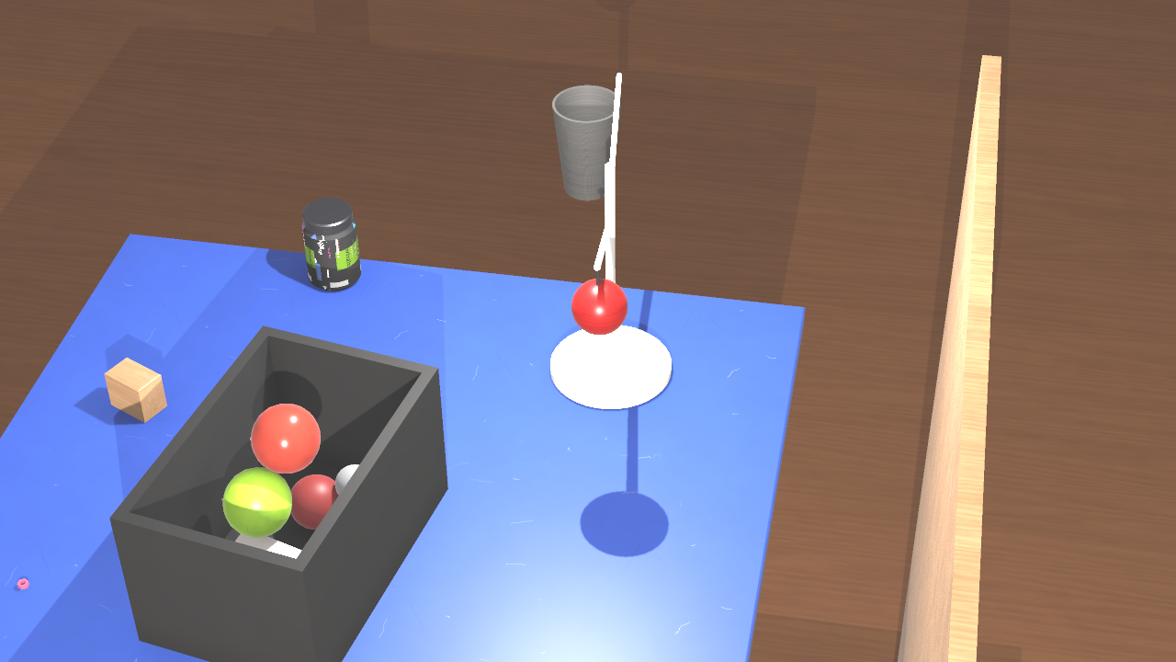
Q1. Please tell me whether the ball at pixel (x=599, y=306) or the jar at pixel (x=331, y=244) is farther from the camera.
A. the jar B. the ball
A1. A. the jar

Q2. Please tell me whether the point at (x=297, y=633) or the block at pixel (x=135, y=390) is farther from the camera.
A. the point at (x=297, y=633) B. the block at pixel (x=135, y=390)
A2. B. the block at pixel (x=135, y=390)

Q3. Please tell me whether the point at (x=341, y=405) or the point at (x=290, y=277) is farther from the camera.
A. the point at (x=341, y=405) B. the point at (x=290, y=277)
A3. B. the point at (x=290, y=277)

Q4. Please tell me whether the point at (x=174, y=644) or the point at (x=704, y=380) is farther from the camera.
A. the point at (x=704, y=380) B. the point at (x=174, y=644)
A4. A. the point at (x=704, y=380)

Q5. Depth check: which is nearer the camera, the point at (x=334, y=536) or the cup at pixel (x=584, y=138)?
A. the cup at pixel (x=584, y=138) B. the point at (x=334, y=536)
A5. B. the point at (x=334, y=536)

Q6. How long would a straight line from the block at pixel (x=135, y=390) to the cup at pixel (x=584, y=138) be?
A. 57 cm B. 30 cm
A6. A. 57 cm

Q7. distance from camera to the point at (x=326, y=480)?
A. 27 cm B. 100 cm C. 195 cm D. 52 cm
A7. C. 195 cm

